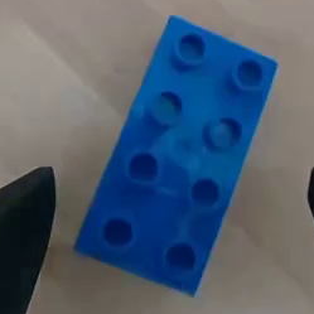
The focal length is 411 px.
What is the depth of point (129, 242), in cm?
9.6
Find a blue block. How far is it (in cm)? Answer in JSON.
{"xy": [178, 157], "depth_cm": 10.1}
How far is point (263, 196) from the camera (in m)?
0.124
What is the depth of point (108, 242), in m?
0.097
